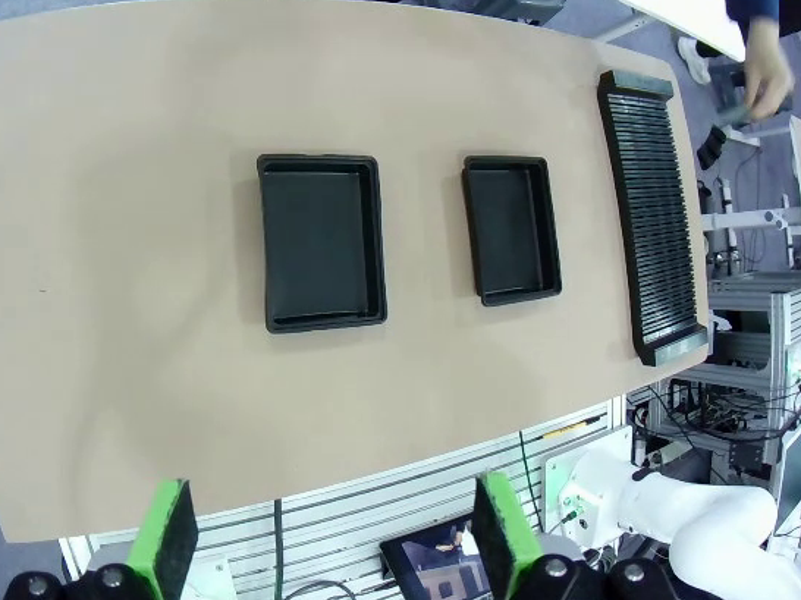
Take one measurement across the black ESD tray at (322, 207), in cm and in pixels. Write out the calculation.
Actual span: about 12.9 cm
Edge pixels: (266, 244), (380, 237)
Span in pixels = sqrt((380 - 266)^2 + (244 - 237)^2) = 114 px
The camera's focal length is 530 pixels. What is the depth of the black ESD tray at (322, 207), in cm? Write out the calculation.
Depth = focal length * actual span / span in pixels = 530 * 12.9 / 114 = 60.0 cm
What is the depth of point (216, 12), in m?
0.528
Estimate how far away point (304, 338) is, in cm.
59.2
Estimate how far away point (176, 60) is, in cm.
52.0
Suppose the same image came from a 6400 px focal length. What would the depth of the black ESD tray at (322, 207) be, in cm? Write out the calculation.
Depth = focal length * actual span / span in pixels = 6400 * 12.9 / 114 = 724.2 cm
